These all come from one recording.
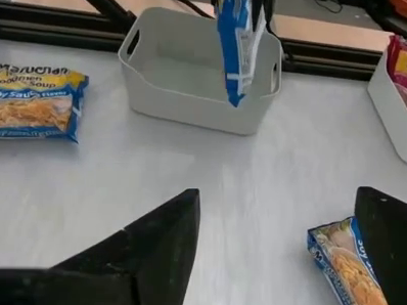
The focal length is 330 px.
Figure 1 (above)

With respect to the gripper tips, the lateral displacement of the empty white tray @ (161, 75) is 13.3 cm left.
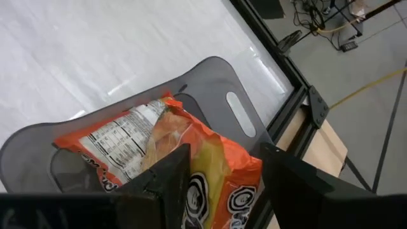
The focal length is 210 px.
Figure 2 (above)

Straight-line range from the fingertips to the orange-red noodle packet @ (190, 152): 2.2 cm.
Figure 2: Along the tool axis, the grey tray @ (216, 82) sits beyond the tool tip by 20.8 cm.
